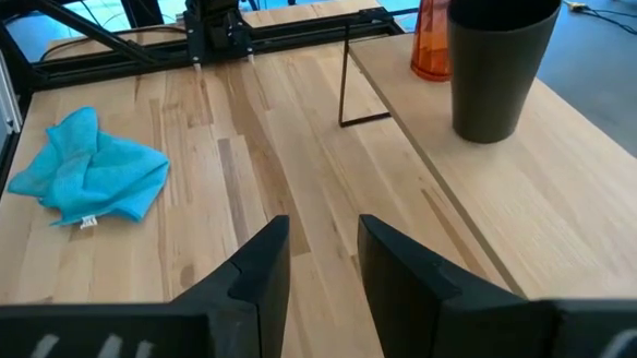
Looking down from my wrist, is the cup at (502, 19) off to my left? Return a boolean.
false
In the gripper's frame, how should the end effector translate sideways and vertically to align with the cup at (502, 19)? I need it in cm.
Move 16.5 cm right and 7.0 cm up.
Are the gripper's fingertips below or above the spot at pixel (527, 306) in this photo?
In the photo, the gripper's fingertips are above the spot at pixel (527, 306).
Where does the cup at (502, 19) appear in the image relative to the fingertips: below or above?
In the image, the cup at (502, 19) is above the fingertips.
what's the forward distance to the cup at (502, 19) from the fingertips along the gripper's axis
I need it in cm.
Estimated 23.1 cm.
